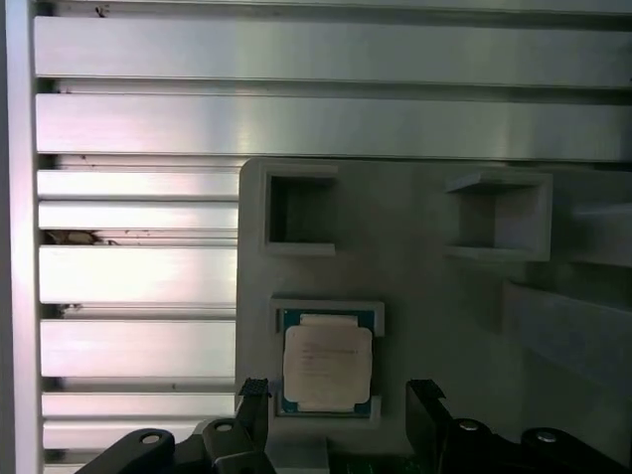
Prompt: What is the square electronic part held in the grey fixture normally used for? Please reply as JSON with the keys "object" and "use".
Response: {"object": "CPU", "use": "running a computer's instructions"}

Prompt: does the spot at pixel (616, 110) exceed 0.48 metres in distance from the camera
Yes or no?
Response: No.

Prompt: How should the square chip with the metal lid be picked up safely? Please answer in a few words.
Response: Gently, by its edges.

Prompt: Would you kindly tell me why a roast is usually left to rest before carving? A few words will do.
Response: So it keeps its juices.

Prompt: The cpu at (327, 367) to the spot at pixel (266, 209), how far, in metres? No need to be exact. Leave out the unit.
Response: 0.08

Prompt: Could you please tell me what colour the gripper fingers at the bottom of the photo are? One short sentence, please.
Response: The gripper fingers are black.

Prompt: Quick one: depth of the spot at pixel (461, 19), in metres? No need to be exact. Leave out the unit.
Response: 0.21

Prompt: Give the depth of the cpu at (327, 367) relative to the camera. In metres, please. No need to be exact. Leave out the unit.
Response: 0.19

